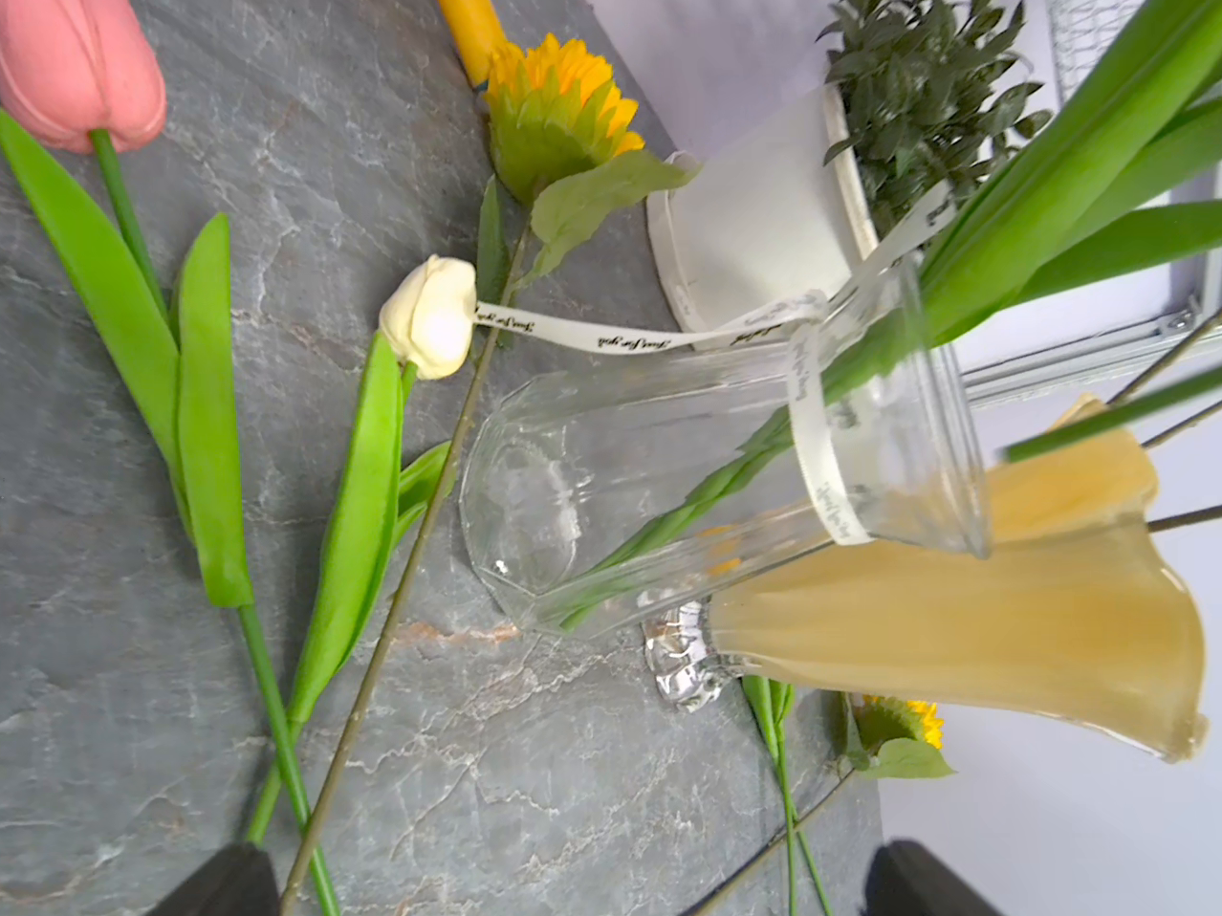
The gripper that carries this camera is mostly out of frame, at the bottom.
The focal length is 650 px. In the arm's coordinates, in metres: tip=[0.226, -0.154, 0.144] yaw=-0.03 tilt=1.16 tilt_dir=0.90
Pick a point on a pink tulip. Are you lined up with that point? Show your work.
Pink tulip: at (76, 75)
Where the gripper would land if lowered vertically: (158, 832)
Error right in the image ≈ -0.065 m
Error up in the image ≈ 0.164 m
Image right, in the arm's axes = (cos(yaw), sin(yaw)) = (cos(-0.03), sin(-0.03)) = (1.000, -0.030)
Image up, in the arm's axes = (-sin(yaw), cos(yaw)) = (0.030, 1.000)
Move = error right * image right + error up * image up = -0.065 * (1.000, -0.030) + 0.164 * (0.030, 1.000) = (-0.060, 0.166) m
Goal = tip + move = (0.226, -0.154) + (-0.060, 0.166) = (0.166, 0.012) m
Length of the move = sqrt((-0.060)^2 + 0.166^2) = 0.177 m
Lined up (within 0.02 m)? 0.177 >= 0.02, so no
